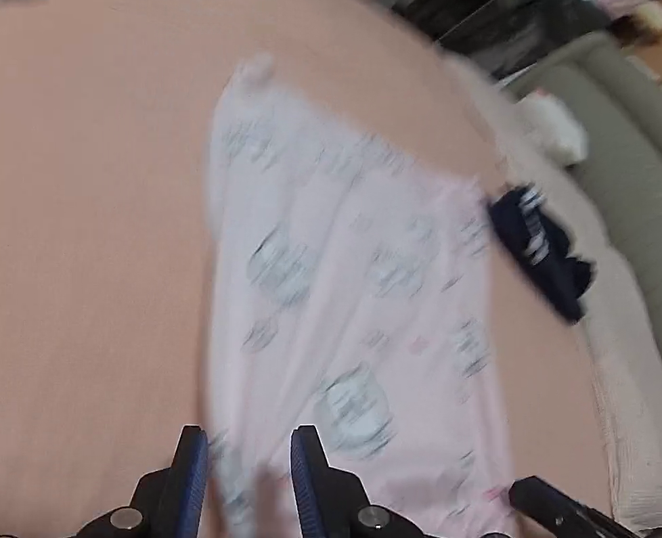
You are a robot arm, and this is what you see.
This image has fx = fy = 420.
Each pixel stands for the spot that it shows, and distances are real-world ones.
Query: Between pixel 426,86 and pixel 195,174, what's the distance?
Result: 63.8 cm.
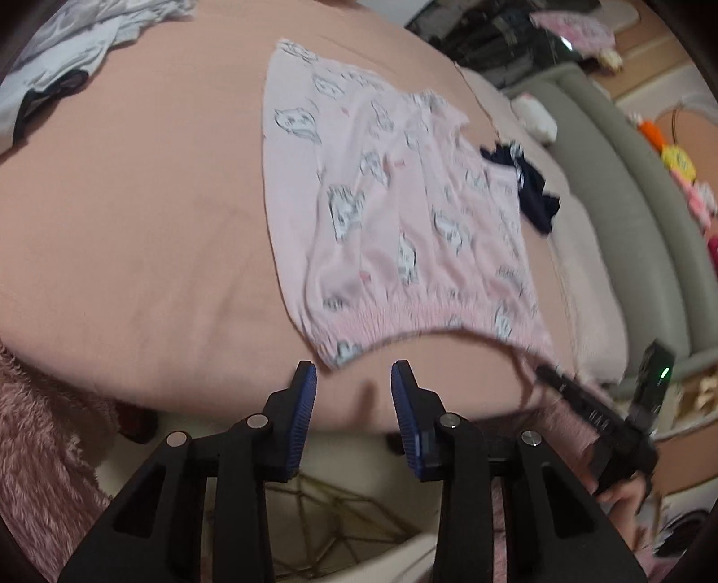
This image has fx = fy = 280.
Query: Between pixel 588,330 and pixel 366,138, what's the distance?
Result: 52.5 cm.
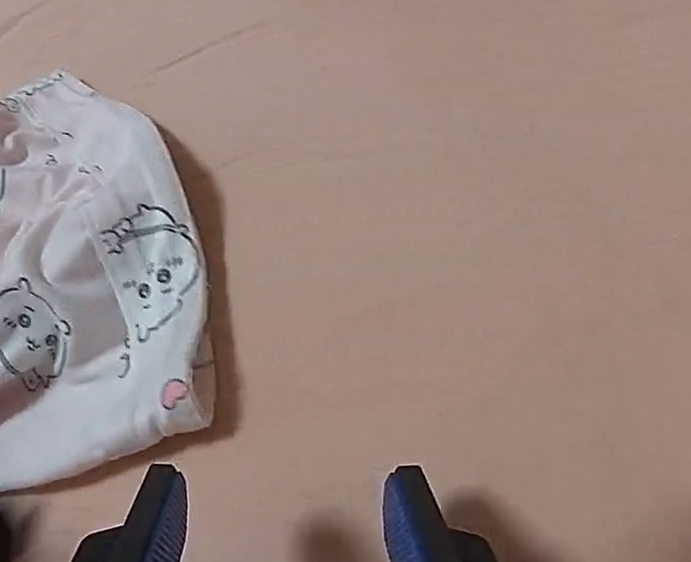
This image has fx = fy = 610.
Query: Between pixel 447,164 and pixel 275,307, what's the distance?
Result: 7.1 cm.
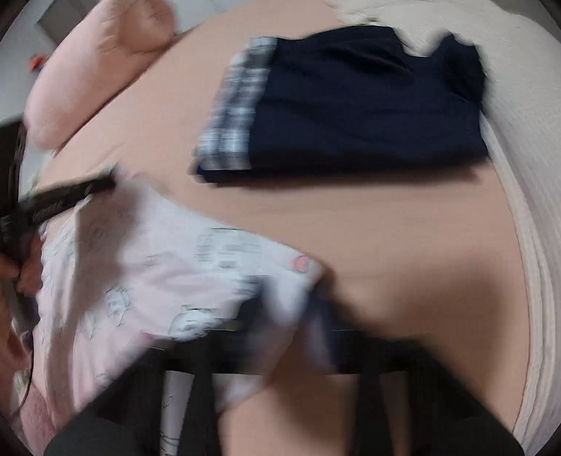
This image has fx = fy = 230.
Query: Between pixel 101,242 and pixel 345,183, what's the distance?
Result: 21.6 cm.
